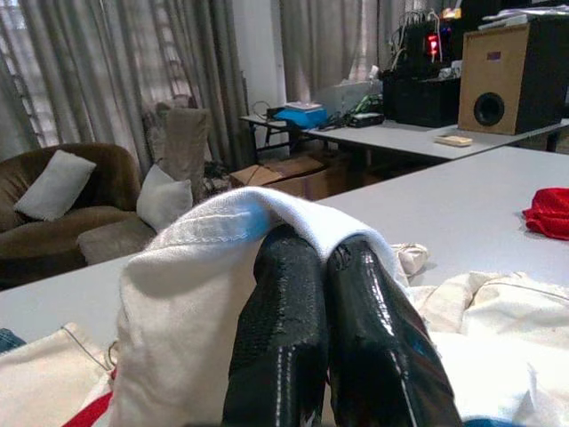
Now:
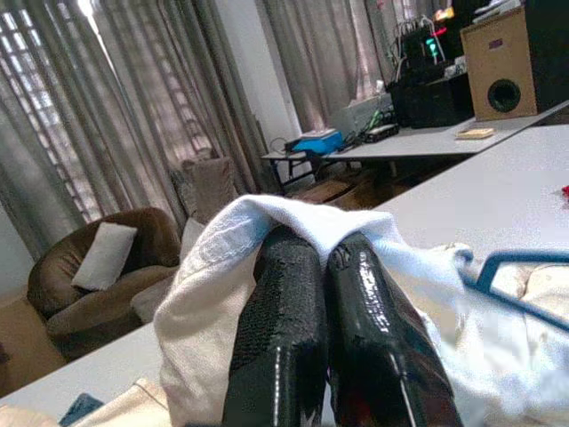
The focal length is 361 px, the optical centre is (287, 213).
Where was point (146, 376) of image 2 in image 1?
[78, 321]
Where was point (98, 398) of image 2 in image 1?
[20, 336]
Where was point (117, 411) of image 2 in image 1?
[39, 353]
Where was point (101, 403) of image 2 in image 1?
[23, 342]
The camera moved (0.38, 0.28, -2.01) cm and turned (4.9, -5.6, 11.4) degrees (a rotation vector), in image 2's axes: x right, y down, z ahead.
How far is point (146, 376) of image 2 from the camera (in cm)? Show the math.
In image 1: (78, 321)
Lens distortion: small
Corrected for the turn = (78, 321) rotated by (-4.9, 5.6, -11.4) degrees = (144, 385)
Parallax in y = 385 - 376 = 9 px, too small to triangulate
Estimated depth ≈ 51.9 cm
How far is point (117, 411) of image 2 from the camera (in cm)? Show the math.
In image 1: (39, 353)
Lens distortion: small
Corrected for the turn = (39, 353) rotated by (-4.9, 5.6, -11.4) degrees = (113, 423)
Parallax in y = 423 - 411 = 12 px
Pixels from centre = 423 - 213 = 210 px
Depth = (focal length * move down - pixels from centre * move ahead) / parallax = (361 * 0.28 - 210 * (-2.01)) / 12 = (101.08 - (-422.1)) / 12 = 523.18 / 12 = 43.6 cm
